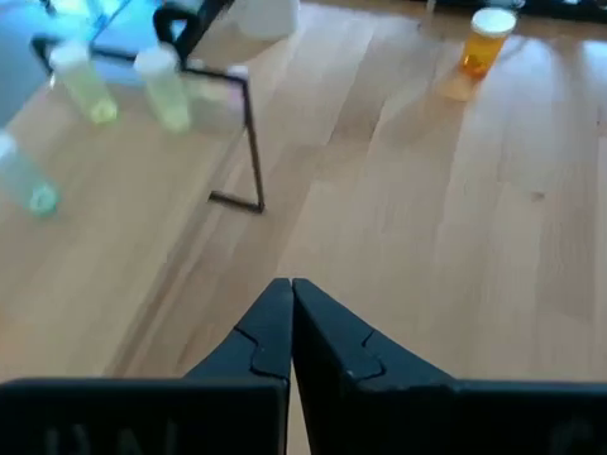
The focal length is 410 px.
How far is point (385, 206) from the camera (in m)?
0.440
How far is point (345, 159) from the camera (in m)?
0.477
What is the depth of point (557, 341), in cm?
35.4
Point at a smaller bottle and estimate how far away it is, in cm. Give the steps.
Pixel: (156, 63)
Edges: (150, 48), (181, 132)
Size in the image = √((181 - 150)² + (132 - 48)²) = 90 px
Actual size ≈ 6.6 cm
Distance from the camera = focal length × actual size / size in the image = 410 × 6.6 / 90 = 30.1 cm
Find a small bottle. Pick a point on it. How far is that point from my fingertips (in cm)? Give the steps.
Where the fingertips would meet: at (289, 302), depth ≈ 11.0 cm
Small bottle: at (68, 57), depth ≈ 28.6 cm
Forward = object depth - fingertip depth = 28.6 - 11.0 = 17.6 cm
Right of the fingertips ≈ -13.9 cm
Down from the fingertips ≈ -14.1 cm
Distance = √(forward² + right² + down²) = √(17.6² + (-13.9)² + (-14.1)²) = 26.5 cm
